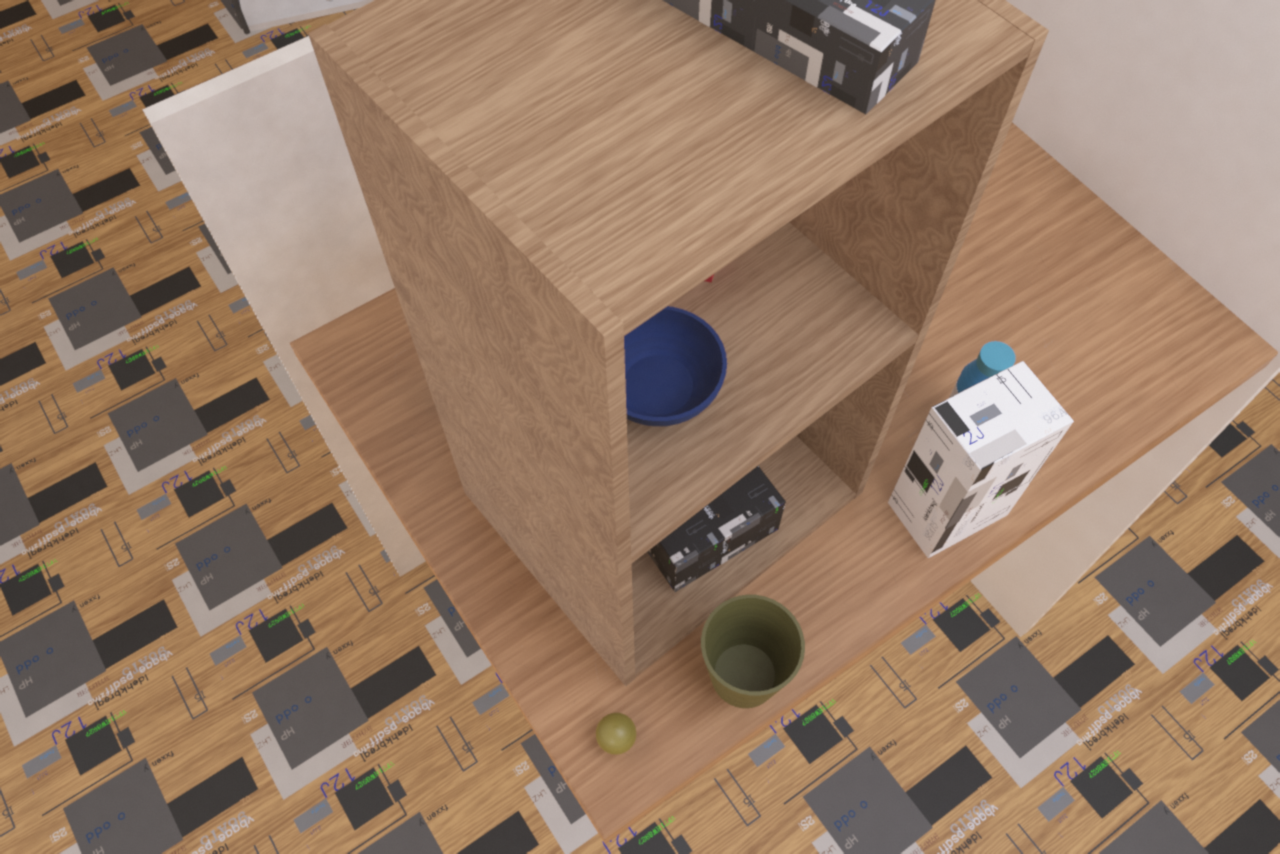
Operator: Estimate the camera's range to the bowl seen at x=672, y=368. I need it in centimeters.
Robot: 75.9 cm.
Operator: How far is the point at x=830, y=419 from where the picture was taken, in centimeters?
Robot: 96.2 cm.
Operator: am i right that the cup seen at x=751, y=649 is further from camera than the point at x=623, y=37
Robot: Yes.
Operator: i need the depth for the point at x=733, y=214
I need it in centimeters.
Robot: 49.1 cm.
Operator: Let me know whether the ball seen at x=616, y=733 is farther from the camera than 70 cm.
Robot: Yes.
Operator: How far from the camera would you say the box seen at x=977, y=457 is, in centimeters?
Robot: 83.5 cm.
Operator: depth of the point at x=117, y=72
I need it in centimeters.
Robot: 253.6 cm.
